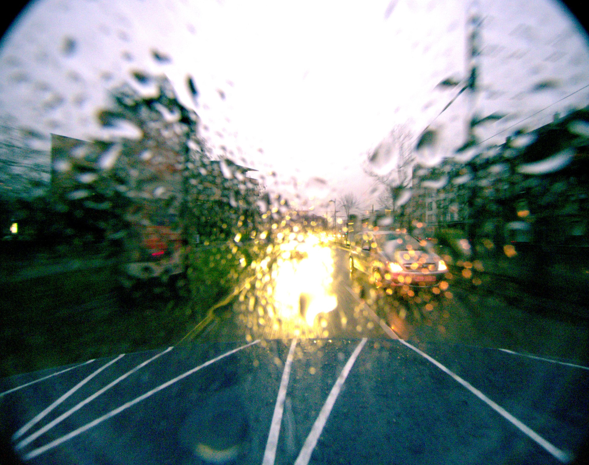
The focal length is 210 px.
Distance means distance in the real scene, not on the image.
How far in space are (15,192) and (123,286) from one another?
14.4m

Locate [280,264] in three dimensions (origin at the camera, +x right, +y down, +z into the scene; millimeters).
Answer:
(-880, 1677, 11779)

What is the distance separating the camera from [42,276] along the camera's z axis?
694cm

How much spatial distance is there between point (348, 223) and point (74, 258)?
818 inches

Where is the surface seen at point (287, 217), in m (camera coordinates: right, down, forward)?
(-2.56, -5.25, 63.28)

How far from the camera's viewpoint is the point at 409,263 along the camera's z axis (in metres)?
5.69

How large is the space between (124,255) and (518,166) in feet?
182

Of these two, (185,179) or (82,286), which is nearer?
(185,179)

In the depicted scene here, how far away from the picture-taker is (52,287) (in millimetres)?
5498

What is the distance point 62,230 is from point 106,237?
3789mm

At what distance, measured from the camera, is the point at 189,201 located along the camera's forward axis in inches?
183

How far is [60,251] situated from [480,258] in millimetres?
18381

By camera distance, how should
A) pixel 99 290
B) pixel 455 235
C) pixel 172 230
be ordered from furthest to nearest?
1. pixel 455 235
2. pixel 99 290
3. pixel 172 230

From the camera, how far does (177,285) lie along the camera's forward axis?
14.5 feet

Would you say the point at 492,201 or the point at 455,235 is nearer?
the point at 455,235

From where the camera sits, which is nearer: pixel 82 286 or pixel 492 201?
pixel 82 286

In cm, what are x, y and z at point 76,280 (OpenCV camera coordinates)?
(-662, 138, 624)

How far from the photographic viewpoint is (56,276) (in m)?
6.96

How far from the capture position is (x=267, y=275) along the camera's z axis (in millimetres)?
8632

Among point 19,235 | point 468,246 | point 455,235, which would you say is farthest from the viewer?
point 19,235

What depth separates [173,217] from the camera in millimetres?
4444

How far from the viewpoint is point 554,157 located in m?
4.54

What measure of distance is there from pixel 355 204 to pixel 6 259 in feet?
82.4
